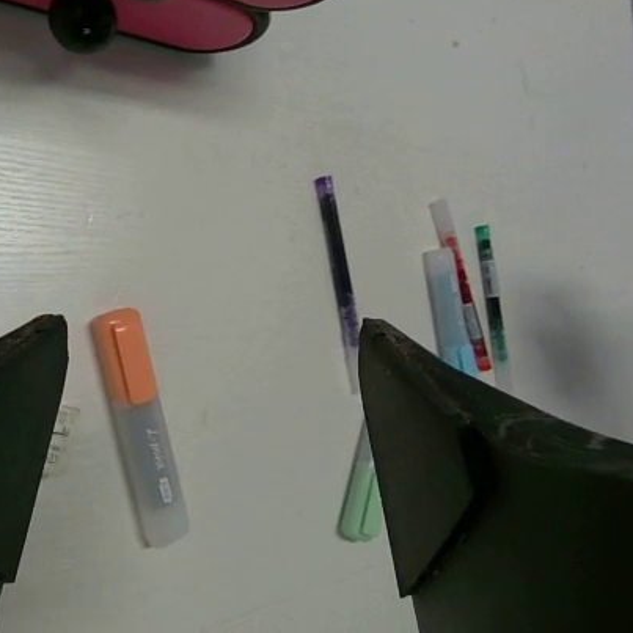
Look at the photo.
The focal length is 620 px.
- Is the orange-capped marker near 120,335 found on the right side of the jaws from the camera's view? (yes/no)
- no
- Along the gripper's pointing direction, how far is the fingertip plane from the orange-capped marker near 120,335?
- approx. 7.7 cm
